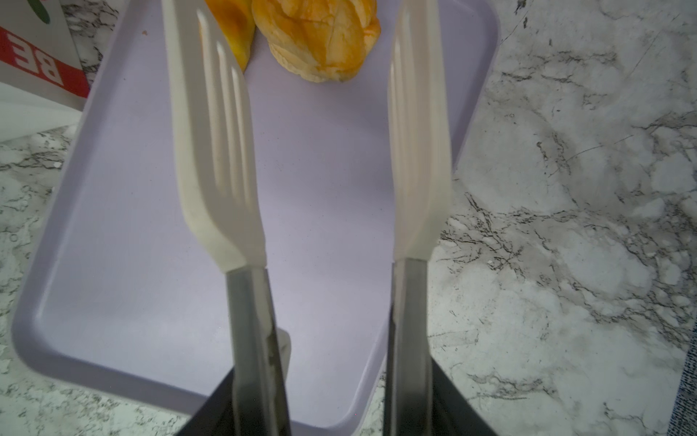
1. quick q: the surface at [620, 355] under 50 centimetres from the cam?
Yes.
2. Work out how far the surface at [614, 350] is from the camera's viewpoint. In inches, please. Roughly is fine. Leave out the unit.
10
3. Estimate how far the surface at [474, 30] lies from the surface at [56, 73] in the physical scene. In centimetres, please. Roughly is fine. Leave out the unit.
31
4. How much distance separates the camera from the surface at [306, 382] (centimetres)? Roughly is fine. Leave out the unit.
21
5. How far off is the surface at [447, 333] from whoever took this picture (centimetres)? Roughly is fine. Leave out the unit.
23
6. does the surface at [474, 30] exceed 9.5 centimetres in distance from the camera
Yes.
